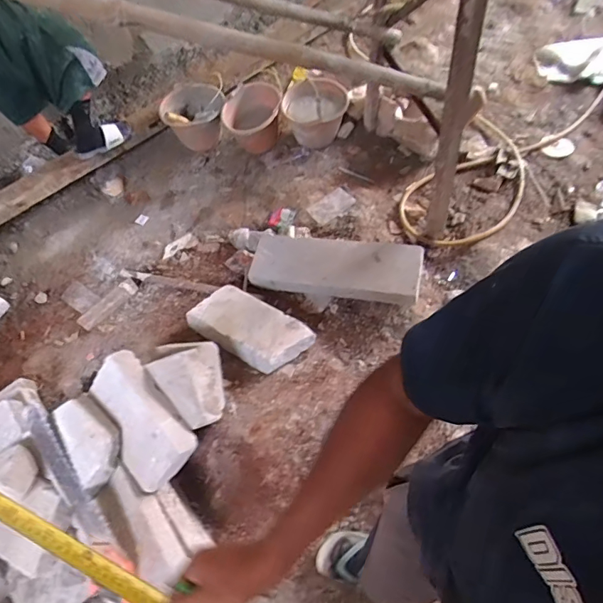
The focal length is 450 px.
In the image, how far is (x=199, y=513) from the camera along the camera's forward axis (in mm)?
1271

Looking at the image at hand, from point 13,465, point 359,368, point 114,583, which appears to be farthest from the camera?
point 359,368

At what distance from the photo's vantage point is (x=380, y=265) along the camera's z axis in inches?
58.66

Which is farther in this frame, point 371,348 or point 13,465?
point 371,348

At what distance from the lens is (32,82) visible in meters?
1.649

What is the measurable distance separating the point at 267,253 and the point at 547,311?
1.363m

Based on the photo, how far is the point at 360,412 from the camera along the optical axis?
1.514 ft

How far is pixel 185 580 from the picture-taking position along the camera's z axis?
47.7 cm

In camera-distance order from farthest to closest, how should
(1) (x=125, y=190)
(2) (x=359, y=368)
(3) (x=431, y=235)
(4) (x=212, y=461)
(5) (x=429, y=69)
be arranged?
(5) (x=429, y=69) → (1) (x=125, y=190) → (3) (x=431, y=235) → (2) (x=359, y=368) → (4) (x=212, y=461)

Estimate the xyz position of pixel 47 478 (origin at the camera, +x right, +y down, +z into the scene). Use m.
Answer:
(-0.649, 0.453, 1.146)

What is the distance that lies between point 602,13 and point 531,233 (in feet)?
4.658

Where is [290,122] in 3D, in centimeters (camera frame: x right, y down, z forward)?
(-4.7, -75.8, 189.7)

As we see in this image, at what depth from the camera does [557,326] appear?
0.782ft

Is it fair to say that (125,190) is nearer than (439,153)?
No

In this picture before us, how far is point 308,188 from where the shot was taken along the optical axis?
189.8cm

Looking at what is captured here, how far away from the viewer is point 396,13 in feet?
5.353

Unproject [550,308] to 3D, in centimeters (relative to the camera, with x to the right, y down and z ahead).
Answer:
(13.4, 0.4, 24.1)

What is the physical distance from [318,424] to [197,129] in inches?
53.58

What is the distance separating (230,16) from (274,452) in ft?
7.052

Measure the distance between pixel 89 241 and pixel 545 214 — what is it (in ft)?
5.953

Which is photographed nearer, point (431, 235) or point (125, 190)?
point (431, 235)

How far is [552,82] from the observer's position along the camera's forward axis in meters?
2.035

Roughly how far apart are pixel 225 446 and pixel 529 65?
2.200 meters
